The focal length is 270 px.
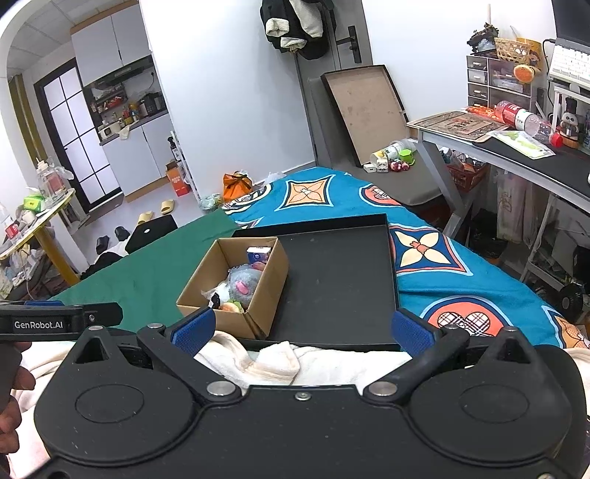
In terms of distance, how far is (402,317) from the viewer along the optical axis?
110mm

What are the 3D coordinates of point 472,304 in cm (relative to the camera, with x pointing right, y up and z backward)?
(30.8, -11.3, -42.3)

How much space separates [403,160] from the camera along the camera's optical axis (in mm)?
957

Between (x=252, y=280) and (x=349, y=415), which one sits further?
(x=252, y=280)

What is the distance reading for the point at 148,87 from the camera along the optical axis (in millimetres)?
2360

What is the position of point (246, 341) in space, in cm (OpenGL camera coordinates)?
(-9.5, -16.6, -43.5)

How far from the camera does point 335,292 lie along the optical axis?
20.70 inches

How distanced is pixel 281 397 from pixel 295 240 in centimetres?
62.6

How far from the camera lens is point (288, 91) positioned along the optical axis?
169.1 cm

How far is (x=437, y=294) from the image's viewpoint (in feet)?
1.528

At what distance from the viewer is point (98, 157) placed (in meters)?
2.458

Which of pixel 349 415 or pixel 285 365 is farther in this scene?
pixel 285 365

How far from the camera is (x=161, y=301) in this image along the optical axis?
610 millimetres

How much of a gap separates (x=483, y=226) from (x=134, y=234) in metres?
1.737

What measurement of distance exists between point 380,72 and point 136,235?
1.530 m

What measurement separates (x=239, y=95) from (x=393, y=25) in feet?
3.562

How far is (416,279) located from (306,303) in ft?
0.725

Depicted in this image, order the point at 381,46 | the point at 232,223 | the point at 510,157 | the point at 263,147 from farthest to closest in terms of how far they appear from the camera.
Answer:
the point at 263,147
the point at 381,46
the point at 232,223
the point at 510,157

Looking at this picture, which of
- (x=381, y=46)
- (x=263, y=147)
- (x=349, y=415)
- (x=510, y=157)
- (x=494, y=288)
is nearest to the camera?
(x=349, y=415)

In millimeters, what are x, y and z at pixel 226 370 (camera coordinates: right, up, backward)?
(-115, -192, -370)

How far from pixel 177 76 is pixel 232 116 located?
1.522ft

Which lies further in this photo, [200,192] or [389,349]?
[200,192]

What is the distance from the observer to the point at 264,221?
0.792m
